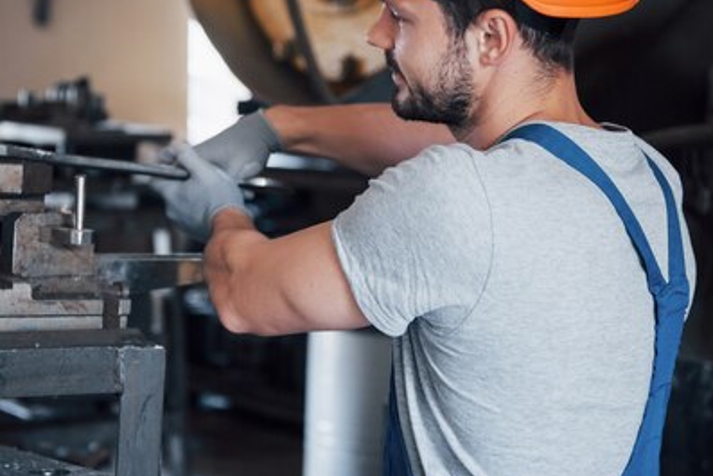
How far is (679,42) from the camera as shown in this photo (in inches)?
84.5

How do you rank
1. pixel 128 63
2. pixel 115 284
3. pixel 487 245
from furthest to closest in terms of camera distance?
1. pixel 128 63
2. pixel 115 284
3. pixel 487 245

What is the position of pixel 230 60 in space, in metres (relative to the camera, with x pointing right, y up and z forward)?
(-0.24, 0.34, 2.74)

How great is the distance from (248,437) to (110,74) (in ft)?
13.8

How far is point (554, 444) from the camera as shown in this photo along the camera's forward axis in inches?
50.4

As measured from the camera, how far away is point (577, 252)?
1.24 metres

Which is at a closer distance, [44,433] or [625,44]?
[625,44]

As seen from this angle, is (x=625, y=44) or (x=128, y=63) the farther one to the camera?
(x=128, y=63)

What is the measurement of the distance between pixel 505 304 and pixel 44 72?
23.3 ft

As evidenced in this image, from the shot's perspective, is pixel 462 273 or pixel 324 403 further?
pixel 324 403

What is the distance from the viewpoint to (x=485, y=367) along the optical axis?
1.26m

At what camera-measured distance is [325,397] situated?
7.84 feet

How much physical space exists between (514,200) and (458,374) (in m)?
0.17

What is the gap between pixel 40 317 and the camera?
4.39ft

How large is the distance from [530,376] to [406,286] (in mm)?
143

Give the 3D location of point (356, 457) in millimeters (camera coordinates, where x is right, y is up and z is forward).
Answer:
(0, -351, 2343)

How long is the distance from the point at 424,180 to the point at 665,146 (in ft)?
2.96

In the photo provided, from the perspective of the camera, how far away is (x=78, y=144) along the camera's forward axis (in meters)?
4.44

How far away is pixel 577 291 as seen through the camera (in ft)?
4.11

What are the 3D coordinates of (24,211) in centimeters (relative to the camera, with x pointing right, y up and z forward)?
(-32, 3, 140)

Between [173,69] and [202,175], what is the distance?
6973mm

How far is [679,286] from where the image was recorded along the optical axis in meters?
1.36

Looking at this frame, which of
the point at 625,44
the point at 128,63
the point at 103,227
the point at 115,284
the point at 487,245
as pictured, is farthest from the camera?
the point at 128,63
